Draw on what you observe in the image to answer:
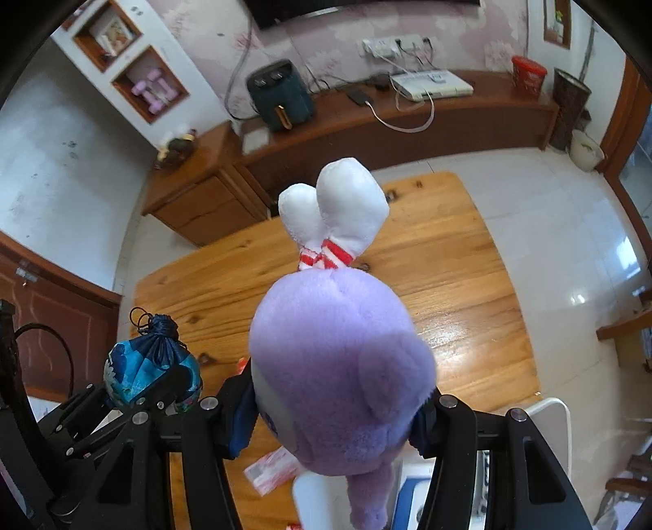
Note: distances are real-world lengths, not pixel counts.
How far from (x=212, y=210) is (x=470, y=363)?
3.756ft

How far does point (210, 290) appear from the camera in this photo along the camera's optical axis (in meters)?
0.366

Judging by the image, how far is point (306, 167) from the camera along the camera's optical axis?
3.464 ft

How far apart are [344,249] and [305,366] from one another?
1.97 inches

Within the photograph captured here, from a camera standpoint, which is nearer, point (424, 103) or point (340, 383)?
point (340, 383)

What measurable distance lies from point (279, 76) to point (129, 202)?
191.7 cm

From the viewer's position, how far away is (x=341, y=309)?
0.081 metres

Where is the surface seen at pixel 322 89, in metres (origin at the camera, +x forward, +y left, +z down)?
(1.001, 0.039, -1.020)

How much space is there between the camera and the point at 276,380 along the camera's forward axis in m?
0.079

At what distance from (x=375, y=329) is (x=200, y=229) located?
4.209 feet

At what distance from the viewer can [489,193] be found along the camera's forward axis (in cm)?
96.1

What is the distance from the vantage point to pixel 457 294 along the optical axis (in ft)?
0.867

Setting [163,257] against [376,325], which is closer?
[376,325]

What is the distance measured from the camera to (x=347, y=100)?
36.20 inches

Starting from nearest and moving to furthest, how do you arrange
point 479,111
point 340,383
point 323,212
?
1. point 340,383
2. point 323,212
3. point 479,111

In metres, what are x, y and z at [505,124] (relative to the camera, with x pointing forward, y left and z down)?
(0.840, -0.888, -0.822)

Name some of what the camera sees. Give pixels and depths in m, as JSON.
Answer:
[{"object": "plush toy", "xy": [339, 367], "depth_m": 0.075}]

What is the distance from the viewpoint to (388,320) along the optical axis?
8.0cm
